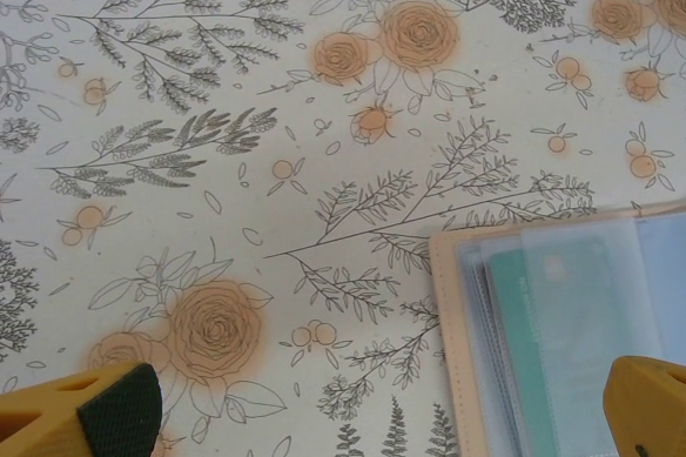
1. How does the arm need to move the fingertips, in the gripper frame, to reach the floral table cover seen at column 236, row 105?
Approximately 69 mm left, 22 mm up and 154 mm forward.
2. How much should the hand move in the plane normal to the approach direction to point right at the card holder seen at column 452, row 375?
To center the card holder seen at column 452, row 375 on the tool axis, the gripper moves 32 mm right and 75 mm down.
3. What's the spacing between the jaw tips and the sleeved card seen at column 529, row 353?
approx 120 mm
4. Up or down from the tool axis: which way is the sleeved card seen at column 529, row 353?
For pointing at the sleeved card seen at column 529, row 353, the required vertical shift in the end effector's frame is down.
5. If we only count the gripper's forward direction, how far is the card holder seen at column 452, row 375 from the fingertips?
77 mm or so.
